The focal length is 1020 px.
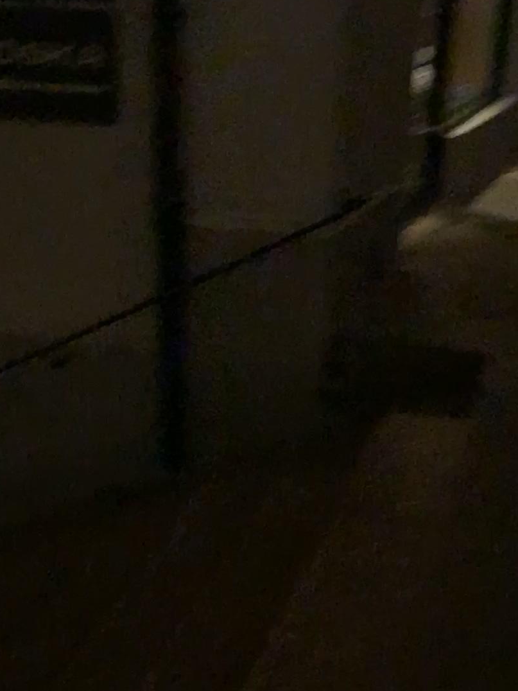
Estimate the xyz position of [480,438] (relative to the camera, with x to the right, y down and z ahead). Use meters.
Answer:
(0.65, 0.27, 3.03)

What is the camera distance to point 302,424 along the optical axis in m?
3.94

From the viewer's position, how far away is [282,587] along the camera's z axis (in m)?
2.81

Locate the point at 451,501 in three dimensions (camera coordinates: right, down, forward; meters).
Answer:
(0.52, 0.43, 2.82)

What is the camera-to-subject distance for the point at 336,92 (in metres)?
3.63

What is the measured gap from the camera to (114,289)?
4030 millimetres

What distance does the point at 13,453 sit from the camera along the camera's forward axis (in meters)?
4.48

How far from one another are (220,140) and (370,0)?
72 centimetres

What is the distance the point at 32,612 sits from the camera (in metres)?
3.47

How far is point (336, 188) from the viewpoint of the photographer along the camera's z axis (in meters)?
3.78

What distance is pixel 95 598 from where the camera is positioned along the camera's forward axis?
3.35m

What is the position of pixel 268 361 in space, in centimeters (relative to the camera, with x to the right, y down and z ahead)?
(4, 6, 391)

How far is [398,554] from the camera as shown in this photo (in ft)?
8.92
